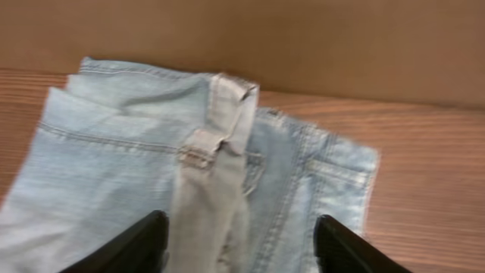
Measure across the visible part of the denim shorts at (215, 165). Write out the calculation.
Physical size ~ 32.8 cm
Edge pixels: (23, 165), (377, 165)
Apparent size = 377 - 23 = 354 px
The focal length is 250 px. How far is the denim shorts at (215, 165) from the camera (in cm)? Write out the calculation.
Distance = focal length * physical size / apparent size = 250 * 32.8 / 354 = 23.2 cm
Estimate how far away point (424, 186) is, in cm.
23.8
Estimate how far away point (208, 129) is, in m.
0.18
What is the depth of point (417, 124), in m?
0.26
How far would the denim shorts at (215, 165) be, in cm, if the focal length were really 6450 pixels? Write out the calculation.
Distance = focal length * physical size / apparent size = 6450 * 32.8 / 354 = 597.6 cm
